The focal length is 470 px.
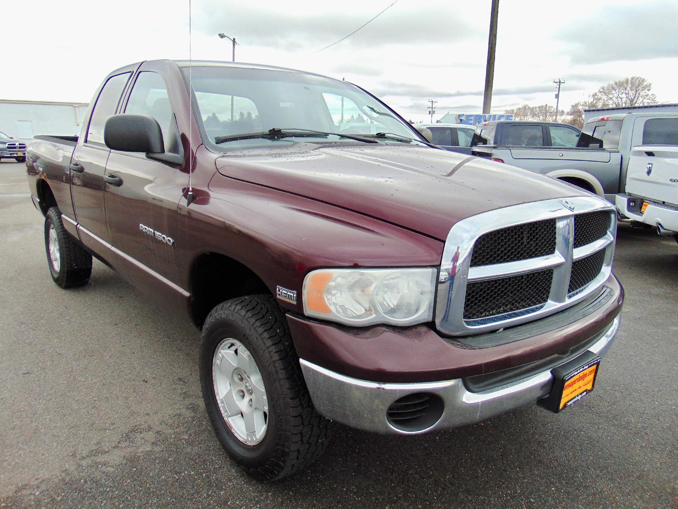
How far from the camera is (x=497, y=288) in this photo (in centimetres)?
165

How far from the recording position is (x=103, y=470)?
80.2 inches

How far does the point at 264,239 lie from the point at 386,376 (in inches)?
25.8

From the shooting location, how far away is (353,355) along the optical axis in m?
1.49

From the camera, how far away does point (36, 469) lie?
2039 mm

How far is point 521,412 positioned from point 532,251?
1.25m

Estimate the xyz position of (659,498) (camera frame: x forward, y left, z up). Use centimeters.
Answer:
(194, -131, -100)

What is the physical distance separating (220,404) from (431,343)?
1088 mm

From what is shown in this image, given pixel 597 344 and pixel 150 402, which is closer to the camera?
pixel 597 344

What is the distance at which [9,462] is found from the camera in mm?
2074

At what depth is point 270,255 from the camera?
170 cm

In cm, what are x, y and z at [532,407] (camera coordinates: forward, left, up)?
(260, -106, -83)

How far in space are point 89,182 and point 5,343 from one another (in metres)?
1.23

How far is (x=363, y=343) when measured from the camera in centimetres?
150

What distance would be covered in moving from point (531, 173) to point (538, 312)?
823 millimetres

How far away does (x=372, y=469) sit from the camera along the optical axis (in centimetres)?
209

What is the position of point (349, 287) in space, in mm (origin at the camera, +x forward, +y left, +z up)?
(1538, -34, -108)

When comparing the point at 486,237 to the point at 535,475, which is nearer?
the point at 486,237

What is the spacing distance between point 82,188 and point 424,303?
9.31 feet

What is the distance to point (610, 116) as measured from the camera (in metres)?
7.29

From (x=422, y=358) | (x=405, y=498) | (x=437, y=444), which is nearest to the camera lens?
(x=422, y=358)

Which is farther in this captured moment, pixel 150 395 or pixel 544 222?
pixel 150 395

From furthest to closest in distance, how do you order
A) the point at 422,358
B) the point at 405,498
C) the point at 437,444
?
the point at 437,444 > the point at 405,498 > the point at 422,358
